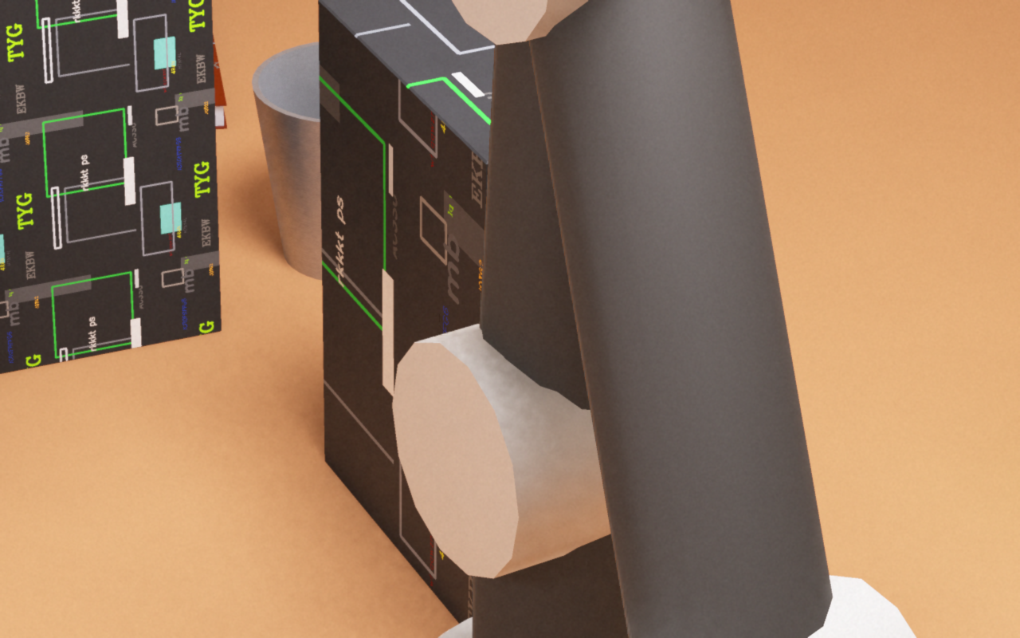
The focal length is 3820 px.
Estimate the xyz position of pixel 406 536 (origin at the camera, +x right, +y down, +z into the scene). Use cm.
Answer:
(-4.3, 9.0, 159.0)

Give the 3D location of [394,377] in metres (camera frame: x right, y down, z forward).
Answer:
(-0.047, 0.024, 1.564)

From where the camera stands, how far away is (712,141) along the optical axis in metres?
1.247

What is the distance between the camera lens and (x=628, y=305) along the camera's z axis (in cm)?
124.3

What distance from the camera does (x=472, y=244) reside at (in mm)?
1459

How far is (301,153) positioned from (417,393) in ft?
1.263

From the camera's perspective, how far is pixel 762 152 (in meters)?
1.923

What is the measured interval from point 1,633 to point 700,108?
1.471 ft

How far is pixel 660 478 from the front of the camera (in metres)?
1.237

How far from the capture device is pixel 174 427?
1688 mm

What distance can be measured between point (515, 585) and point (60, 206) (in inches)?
15.04

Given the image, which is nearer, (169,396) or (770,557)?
(770,557)

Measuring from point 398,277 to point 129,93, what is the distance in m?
0.207

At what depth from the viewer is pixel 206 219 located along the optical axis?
1729 millimetres

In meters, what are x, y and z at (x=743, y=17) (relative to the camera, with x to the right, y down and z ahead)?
(0.126, -0.162, 2.060)

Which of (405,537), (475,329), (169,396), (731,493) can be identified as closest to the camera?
(731,493)

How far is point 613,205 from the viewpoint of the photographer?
1245 millimetres

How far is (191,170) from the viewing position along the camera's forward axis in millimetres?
1713

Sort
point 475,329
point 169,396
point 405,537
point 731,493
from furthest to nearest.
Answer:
point 169,396, point 405,537, point 475,329, point 731,493

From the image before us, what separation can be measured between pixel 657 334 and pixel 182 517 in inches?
17.18

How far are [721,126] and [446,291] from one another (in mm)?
264

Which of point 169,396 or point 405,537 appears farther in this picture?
point 169,396

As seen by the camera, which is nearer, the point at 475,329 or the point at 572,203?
the point at 572,203
